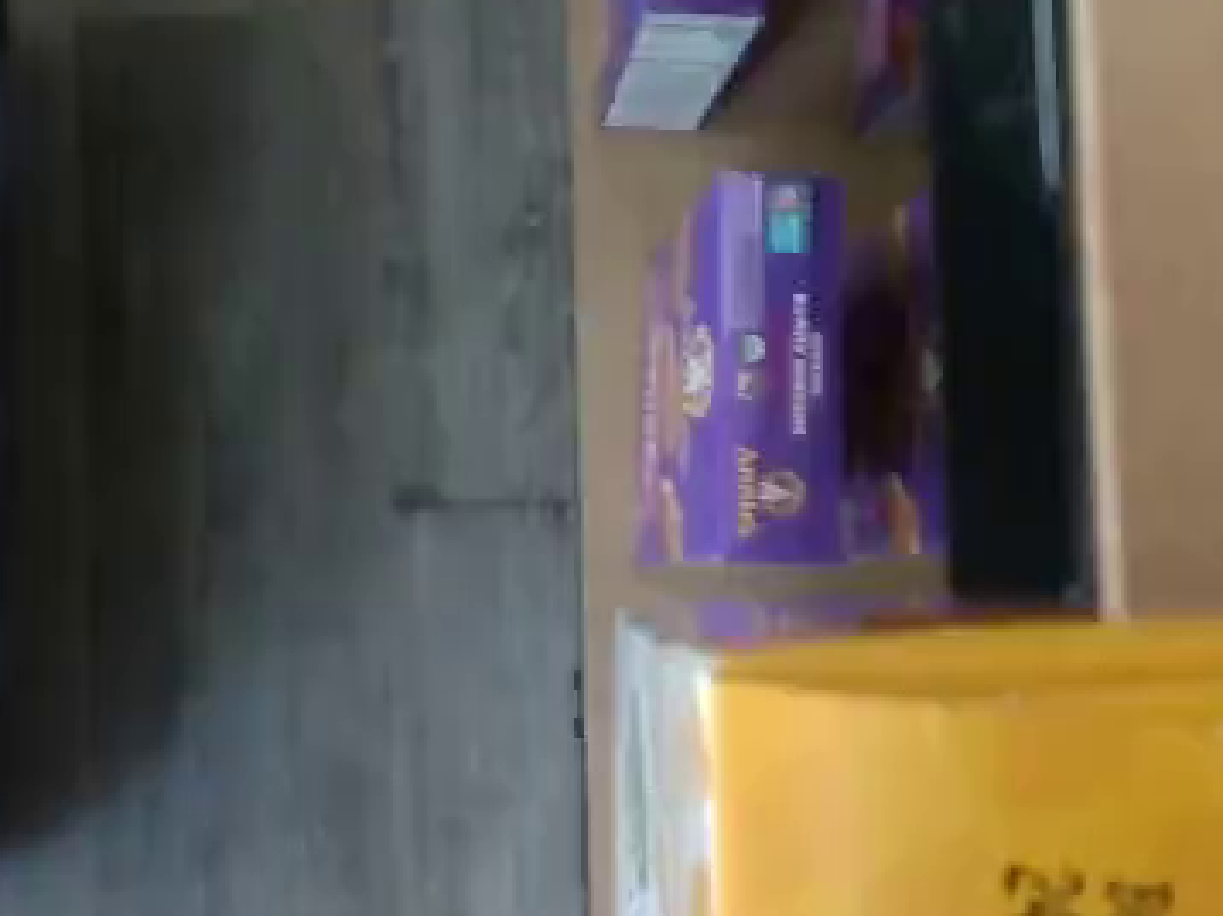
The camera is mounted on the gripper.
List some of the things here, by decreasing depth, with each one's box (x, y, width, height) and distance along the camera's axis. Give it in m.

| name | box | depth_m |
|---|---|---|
| purple box | [847, 198, 103, 359] | 0.816 |
| purple box | [639, 174, 208, 390] | 0.719 |

